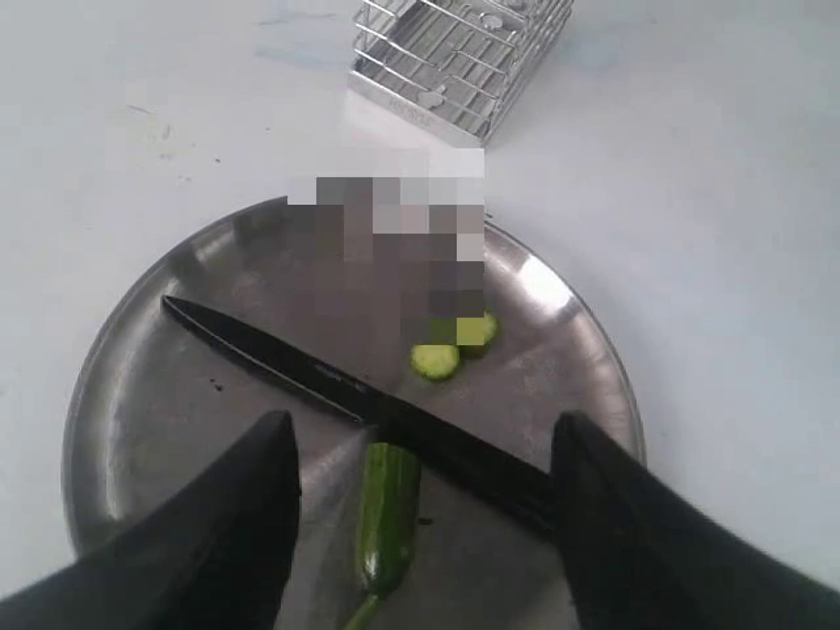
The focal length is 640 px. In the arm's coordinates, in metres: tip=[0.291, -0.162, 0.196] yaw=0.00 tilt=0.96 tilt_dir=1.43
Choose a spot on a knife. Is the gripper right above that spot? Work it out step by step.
Knife: pixel (355, 389)
Going straight down, the gripper lands at: (332, 600)
Error right in the picture ~ 0.004 m
Error up in the picture ~ 0.094 m
Picture right, in the arm's axes = (cos(yaw), sin(yaw)) = (cos(0.00), sin(0.00)) = (1.000, 0.000)
Picture up, in the arm's axes = (-sin(yaw), cos(yaw)) = (0.000, 1.000)
Move = error right * picture right + error up * picture up = 0.004 * (1.000, 0.000) + 0.094 * (0.000, 1.000) = (0.004, 0.094) m
Target = tip + move = (0.291, -0.162) + (0.004, 0.094) = (0.295, -0.068) m
Length of the move = sqrt(0.004**2 + 0.094**2) = 0.094 m
Lined up (within 0.02 m)? 0.094 >= 0.02, so no
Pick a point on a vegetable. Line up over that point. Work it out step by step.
Vegetable: pixel (387, 505)
Going straight down, the gripper lands at: (332, 600)
Error right in the picture ~ 0.019 m
Error up in the picture ~ 0.034 m
Picture right, in the arm's axes = (cos(yaw), sin(yaw)) = (cos(0.00), sin(0.00)) = (1.000, 0.000)
Picture up, in the arm's axes = (-sin(yaw), cos(yaw)) = (0.000, 1.000)
Move = error right * picture right + error up * picture up = 0.019 * (1.000, 0.000) + 0.034 * (0.000, 1.000) = (0.019, 0.034) m
Target = tip + move = (0.291, -0.162) + (0.019, 0.034) = (0.310, -0.128) m
Length of the move = sqrt(0.019**2 + 0.034**2) = 0.039 m
Lined up already (within 0.02 m)? 0.039 >= 0.02, so no
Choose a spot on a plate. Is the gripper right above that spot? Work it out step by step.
Plate: pixel (131, 420)
Going straight down, the gripper lands at: (332, 600)
Error right in the picture ~ -0.095 m
Error up in the picture ~ 0.071 m
Picture right, in the arm's axes = (cos(yaw), sin(yaw)) = (cos(0.00), sin(0.00)) = (1.000, 0.000)
Picture up, in the arm's axes = (-sin(yaw), cos(yaw)) = (0.000, 1.000)
Move = error right * picture right + error up * picture up = -0.095 * (1.000, 0.000) + 0.071 * (0.000, 1.000) = (-0.095, 0.071) m
Target = tip + move = (0.291, -0.162) + (-0.095, 0.071) = (0.196, -0.091) m
Length of the move = sqrt((-0.095)**2 + 0.071**2) = 0.119 m
Lined up (within 0.02 m)? 0.119 >= 0.02, so no
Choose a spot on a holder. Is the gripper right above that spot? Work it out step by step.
Holder: pixel (454, 53)
Going straight down, the gripper lands at: (332, 600)
Error right in the picture ~ 0.063 m
Error up in the picture ~ 0.370 m
Picture right, in the arm's axes = (cos(yaw), sin(yaw)) = (cos(0.00), sin(0.00)) = (1.000, 0.000)
Picture up, in the arm's axes = (-sin(yaw), cos(yaw)) = (0.000, 1.000)
Move = error right * picture right + error up * picture up = 0.063 * (1.000, 0.000) + 0.370 * (0.000, 1.000) = (0.063, 0.370) m
Target = tip + move = (0.291, -0.162) + (0.063, 0.370) = (0.354, 0.208) m
Length of the move = sqrt(0.063**2 + 0.370**2) = 0.375 m
Lined up (within 0.02 m)? 0.375 >= 0.02, so no
